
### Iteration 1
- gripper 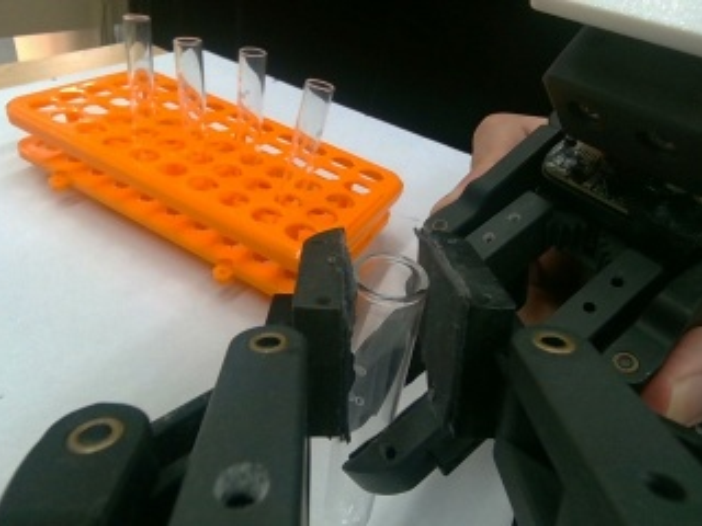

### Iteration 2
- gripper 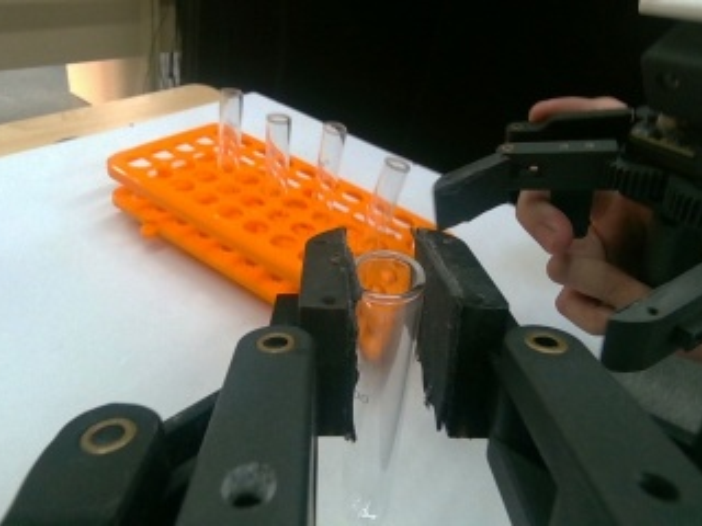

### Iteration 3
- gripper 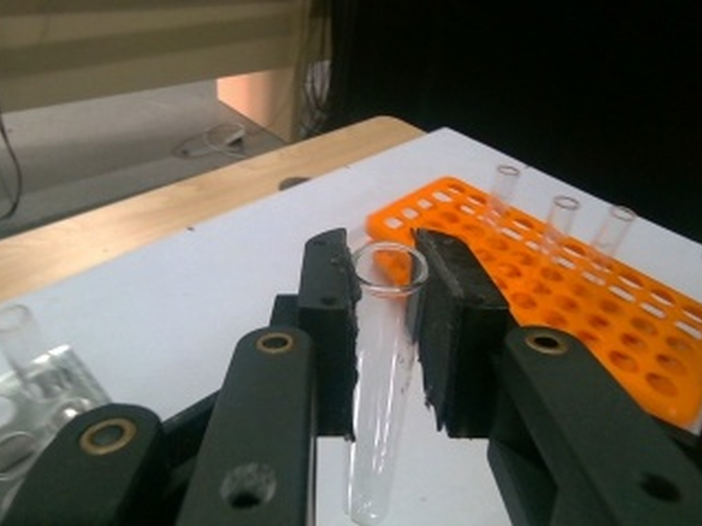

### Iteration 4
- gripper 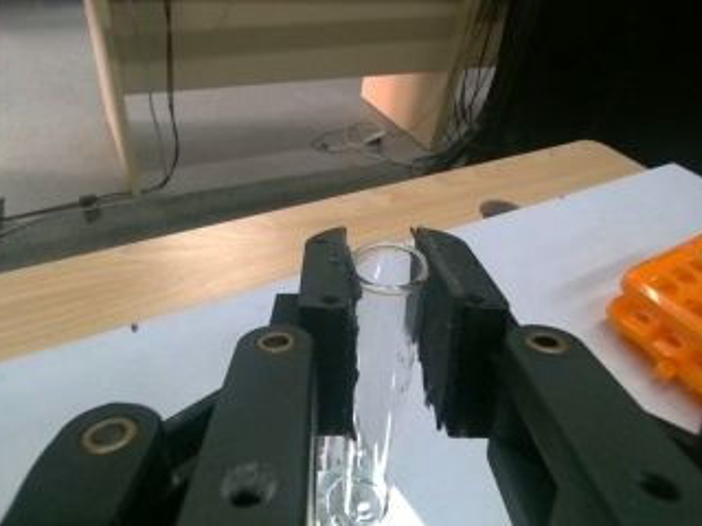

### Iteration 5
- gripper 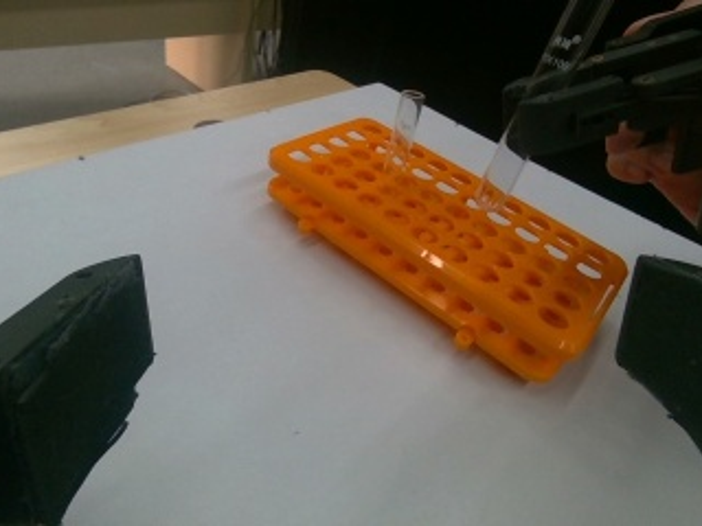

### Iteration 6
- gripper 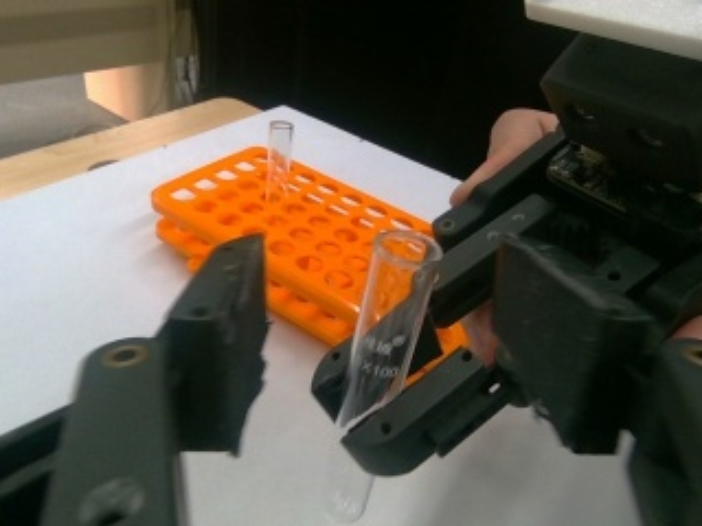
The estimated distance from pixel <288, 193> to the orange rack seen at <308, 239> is 5.7 centimetres.
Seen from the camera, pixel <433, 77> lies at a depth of 112.8 centimetres.
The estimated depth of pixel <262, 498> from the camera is 23.0 centimetres.
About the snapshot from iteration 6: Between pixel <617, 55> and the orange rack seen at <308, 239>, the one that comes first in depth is pixel <617, 55>.
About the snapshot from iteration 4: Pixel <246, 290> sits 35.0 centimetres from the camera.
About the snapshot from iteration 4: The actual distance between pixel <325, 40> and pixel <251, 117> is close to 62.7 centimetres.
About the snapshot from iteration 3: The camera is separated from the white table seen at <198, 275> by 37.1 centimetres.
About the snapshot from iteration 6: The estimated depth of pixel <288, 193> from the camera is 36.3 centimetres.
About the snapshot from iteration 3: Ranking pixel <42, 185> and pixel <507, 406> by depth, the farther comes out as pixel <42, 185>.
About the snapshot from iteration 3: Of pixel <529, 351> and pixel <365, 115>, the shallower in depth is pixel <529, 351>.
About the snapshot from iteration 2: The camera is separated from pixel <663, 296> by 15.0 centimetres.
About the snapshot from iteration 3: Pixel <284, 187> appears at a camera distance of 52.5 centimetres.
